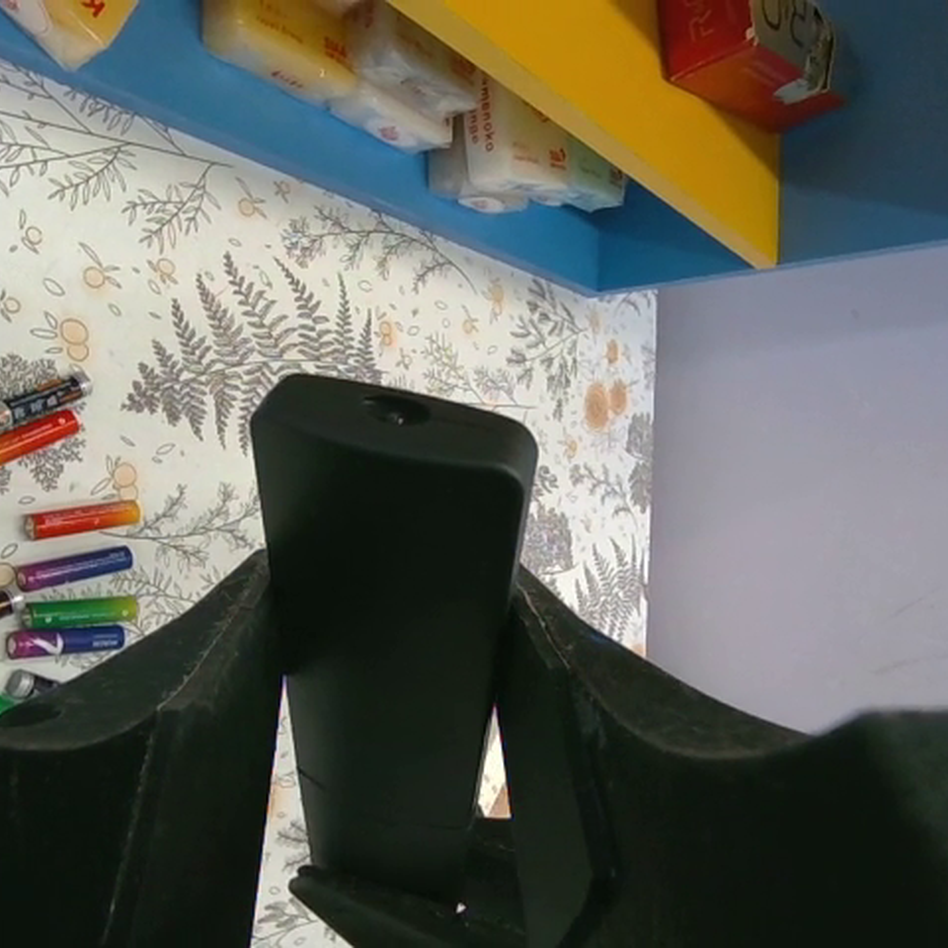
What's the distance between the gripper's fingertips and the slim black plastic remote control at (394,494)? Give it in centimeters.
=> 4.9
